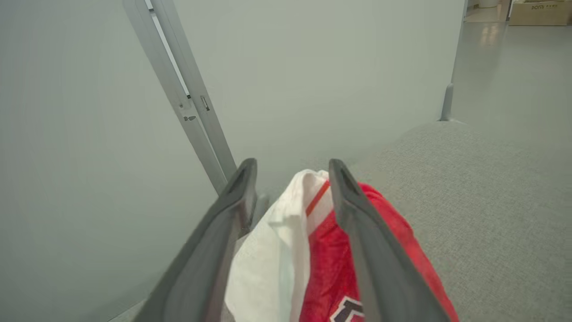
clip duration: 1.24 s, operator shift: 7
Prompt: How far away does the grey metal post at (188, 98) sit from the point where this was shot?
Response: 0.42 meters

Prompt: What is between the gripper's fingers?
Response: red and white fabric

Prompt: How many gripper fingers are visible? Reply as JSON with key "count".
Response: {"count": 2}

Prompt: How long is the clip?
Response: The clip lasts 1.24 s.

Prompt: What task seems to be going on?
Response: The gripper seems to be picking up or moving a piece of cloth.

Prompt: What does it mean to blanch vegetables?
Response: boil briefly, then chill in ice water

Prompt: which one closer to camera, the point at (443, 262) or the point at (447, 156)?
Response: the point at (443, 262)

